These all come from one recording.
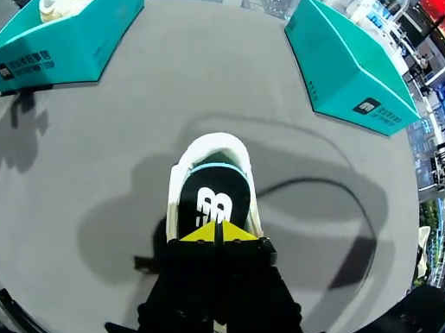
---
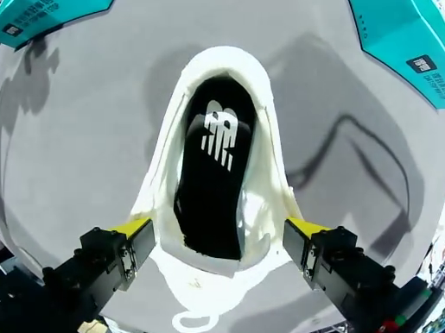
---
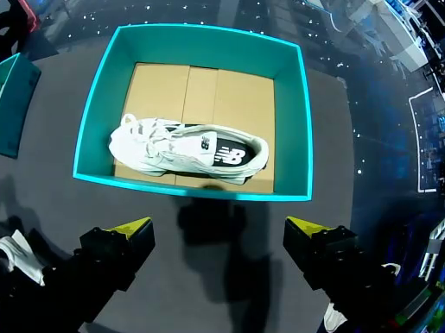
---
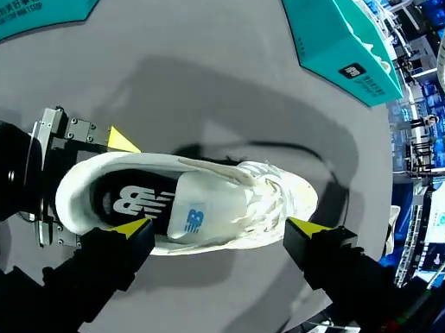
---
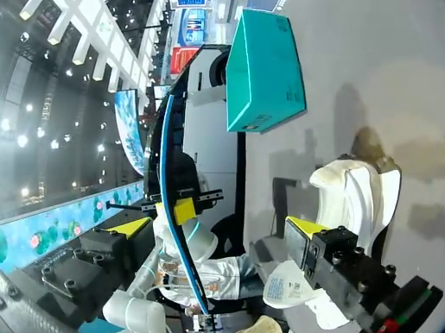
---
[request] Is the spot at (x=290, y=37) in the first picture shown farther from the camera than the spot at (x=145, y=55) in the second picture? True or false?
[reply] True.
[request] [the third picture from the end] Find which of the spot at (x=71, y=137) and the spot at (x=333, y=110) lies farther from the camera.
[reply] The spot at (x=333, y=110).
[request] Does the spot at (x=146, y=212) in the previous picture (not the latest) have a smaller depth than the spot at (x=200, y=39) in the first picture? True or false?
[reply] True.
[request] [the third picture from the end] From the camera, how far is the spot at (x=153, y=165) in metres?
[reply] About 0.290 metres.
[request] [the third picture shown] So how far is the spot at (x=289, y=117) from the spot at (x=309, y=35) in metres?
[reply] About 0.419 metres.
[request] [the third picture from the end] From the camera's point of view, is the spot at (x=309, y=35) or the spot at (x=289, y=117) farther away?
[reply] The spot at (x=309, y=35).
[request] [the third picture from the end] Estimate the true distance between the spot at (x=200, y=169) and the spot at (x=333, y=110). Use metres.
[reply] About 0.432 metres.
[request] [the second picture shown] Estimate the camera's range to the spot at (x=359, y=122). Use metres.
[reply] About 0.202 metres.
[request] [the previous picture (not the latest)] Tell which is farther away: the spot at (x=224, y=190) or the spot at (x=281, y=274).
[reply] The spot at (x=281, y=274).
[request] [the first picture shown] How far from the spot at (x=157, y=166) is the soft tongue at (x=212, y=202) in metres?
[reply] About 0.120 metres.
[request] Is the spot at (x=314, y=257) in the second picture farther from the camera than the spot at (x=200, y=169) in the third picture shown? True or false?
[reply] False.
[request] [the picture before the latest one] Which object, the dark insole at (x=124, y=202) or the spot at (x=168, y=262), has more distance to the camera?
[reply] The spot at (x=168, y=262).
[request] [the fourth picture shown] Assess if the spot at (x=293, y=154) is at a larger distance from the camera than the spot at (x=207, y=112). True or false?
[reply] True.
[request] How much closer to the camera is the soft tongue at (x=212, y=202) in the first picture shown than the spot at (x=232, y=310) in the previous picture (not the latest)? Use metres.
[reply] 0.092 metres.
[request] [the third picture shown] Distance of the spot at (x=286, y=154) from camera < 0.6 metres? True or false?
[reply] True.
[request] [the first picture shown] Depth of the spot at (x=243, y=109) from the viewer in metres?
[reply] About 0.284 metres.
